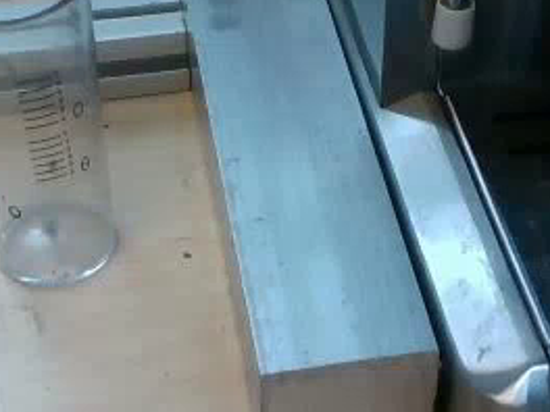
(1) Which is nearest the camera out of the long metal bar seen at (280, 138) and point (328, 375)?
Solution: Point (328, 375)
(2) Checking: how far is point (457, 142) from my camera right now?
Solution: ~40.0 centimetres
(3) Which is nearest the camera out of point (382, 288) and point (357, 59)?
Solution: Point (382, 288)
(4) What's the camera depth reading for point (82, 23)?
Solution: ~37.0 centimetres
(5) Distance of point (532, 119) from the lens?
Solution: ~40.3 centimetres
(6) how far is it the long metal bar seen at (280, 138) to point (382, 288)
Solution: ~7.2 centimetres
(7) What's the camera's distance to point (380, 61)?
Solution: ~41.2 centimetres
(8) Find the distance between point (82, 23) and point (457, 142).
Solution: ~12.1 centimetres
